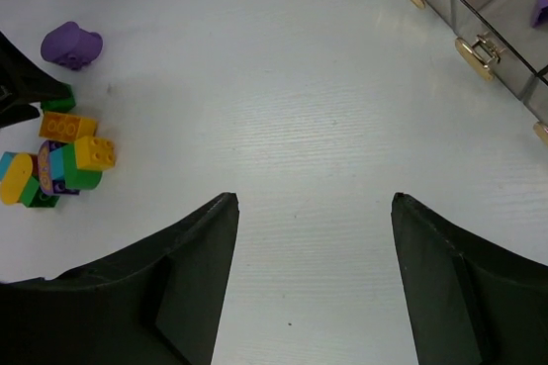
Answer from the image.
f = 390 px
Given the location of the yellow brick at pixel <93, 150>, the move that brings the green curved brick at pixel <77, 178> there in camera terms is 1.6 centimeters to the right, 2.9 centimeters up and 0.2 centimeters forward.
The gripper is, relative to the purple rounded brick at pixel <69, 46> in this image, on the right.
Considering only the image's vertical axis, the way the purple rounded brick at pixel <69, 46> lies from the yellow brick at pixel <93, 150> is up.
